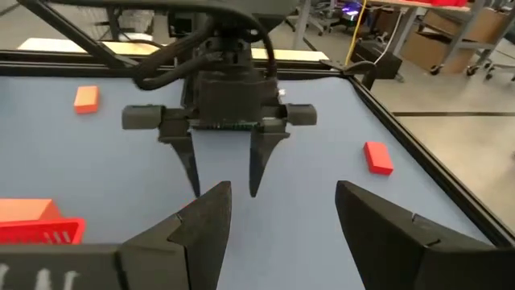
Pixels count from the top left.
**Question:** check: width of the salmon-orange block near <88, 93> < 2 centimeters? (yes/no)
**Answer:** no

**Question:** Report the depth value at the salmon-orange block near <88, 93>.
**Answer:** 42 centimeters

